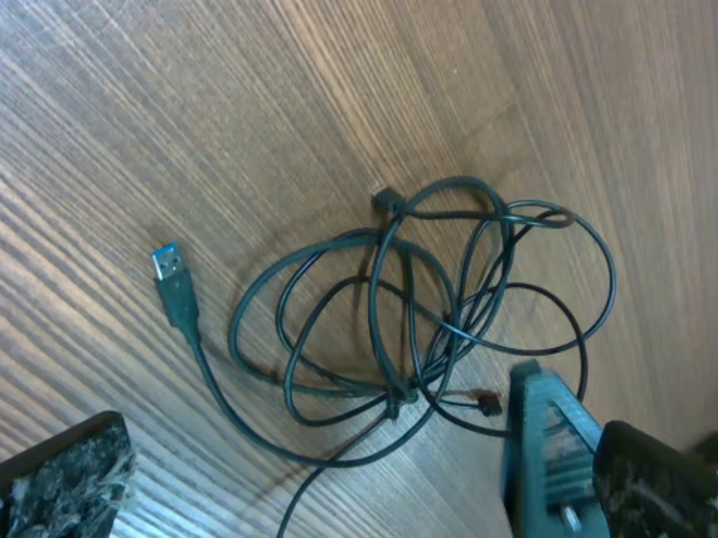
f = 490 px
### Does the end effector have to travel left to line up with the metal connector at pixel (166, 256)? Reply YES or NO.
YES

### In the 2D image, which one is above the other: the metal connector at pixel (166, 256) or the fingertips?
In the 2D image, the metal connector at pixel (166, 256) is above the fingertips.

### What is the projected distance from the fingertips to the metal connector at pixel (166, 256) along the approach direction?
12.1 centimetres in the pointing direction.

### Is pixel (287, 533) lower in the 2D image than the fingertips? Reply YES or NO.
YES.

